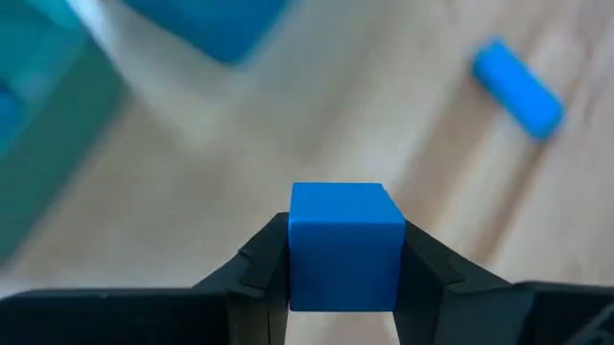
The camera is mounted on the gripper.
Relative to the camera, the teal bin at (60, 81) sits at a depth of 6.4 inches.
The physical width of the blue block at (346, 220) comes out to 1.2 inches.
